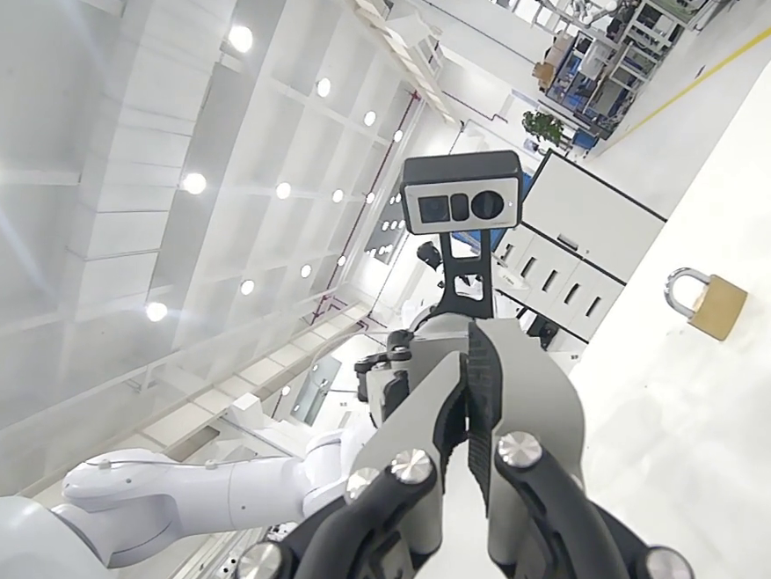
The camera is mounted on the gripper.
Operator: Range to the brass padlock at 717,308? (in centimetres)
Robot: 31.1 centimetres or so.
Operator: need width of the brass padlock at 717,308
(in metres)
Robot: 0.039 metres wide.
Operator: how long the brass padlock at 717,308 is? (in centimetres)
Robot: Around 6.3 centimetres, longest side.
